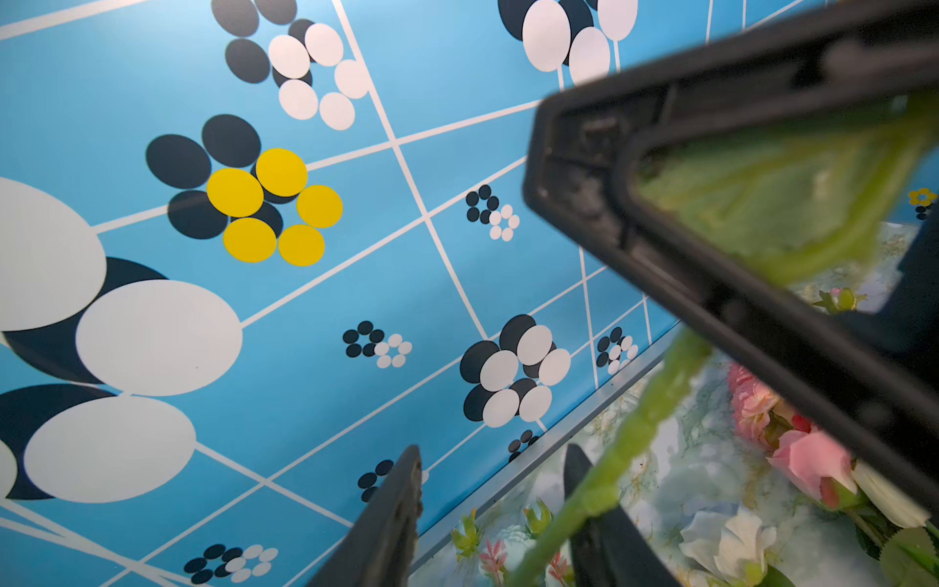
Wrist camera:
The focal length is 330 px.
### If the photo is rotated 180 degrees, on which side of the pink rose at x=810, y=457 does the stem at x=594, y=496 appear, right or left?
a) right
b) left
a

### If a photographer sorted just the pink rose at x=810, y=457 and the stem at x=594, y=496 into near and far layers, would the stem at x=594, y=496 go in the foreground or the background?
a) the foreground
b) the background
a

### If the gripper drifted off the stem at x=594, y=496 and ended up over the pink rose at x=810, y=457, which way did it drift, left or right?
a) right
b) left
a

